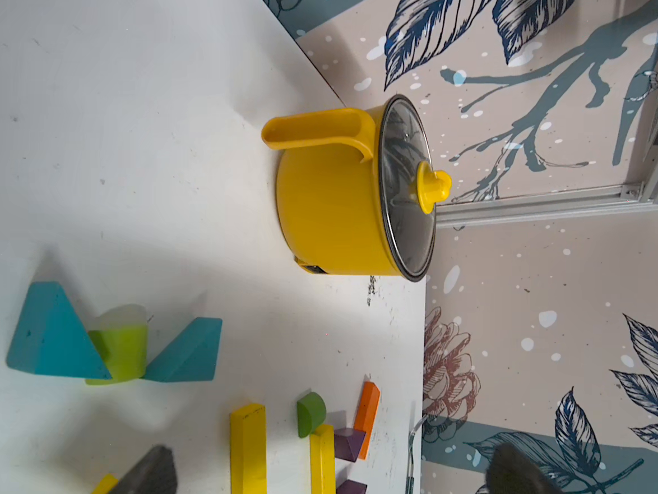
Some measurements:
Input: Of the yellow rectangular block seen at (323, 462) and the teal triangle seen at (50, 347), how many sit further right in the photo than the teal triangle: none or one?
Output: One.
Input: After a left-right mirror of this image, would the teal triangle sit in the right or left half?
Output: Right.
